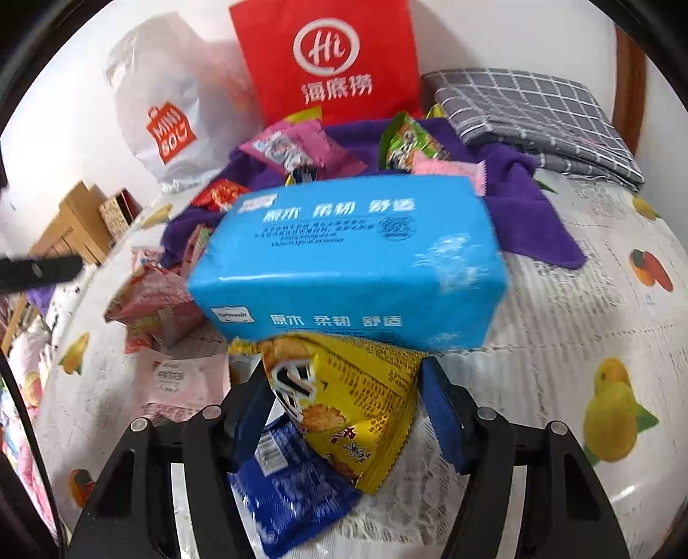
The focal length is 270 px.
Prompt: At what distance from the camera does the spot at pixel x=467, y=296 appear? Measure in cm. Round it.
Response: 10 cm

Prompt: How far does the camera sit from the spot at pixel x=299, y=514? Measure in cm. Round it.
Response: 8 cm

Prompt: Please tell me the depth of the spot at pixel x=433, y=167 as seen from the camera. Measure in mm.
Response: 197 mm

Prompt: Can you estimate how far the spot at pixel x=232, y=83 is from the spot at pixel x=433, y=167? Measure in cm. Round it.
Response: 35 cm

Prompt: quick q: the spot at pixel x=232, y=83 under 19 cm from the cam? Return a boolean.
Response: False

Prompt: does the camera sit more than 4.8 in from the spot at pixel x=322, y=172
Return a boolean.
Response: True

